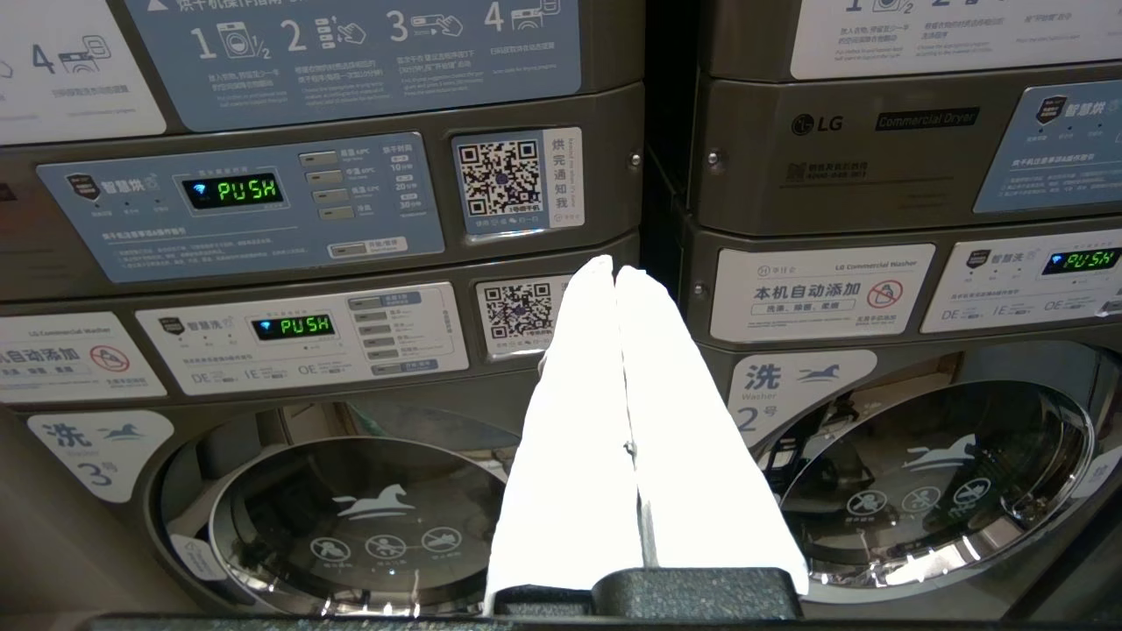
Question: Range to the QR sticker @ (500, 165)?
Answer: It's about 45.1 cm away.

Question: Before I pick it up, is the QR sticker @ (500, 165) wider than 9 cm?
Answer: no

